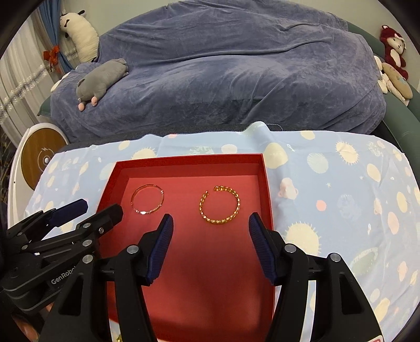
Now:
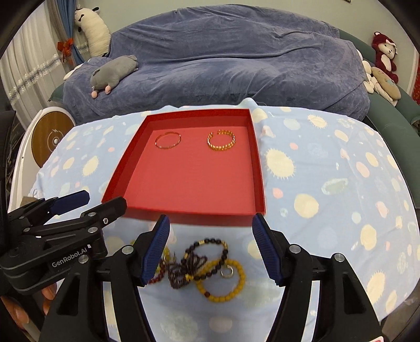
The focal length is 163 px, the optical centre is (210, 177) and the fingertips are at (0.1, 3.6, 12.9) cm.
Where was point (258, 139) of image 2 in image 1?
[274, 202]
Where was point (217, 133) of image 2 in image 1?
[214, 190]
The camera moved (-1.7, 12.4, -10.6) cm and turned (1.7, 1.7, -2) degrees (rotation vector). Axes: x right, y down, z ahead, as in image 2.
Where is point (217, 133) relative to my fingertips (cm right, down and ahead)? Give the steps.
Match in image 1: (214, 190)
Lens distortion: small
Without the rotation = (214, 190) rotated by (-1.7, -1.7, 2) degrees = (209, 195)
Disparity in y = 195 − 133 = 62 px
Pixels from centre = 195 − 177 = 18 px
Depth = (focal length × move down − pixels from centre × move ahead) / disparity = (163 × 12.4 − 18 × (-10.6)) / 62 = (2021.2 − (-190.8)) / 62 = 2212 / 62 = 35.7 cm
Right of the camera ≈ 1.4 cm
Down from the camera ≈ -9.8 cm
From the fingertips = (right, down, depth) − fingertips = (1.4, -9.8, 35.7) − (0.1, 3.6, 12.9) = (1.3, -13.4, 22.8) cm
Is that point where the fingertips would close? no
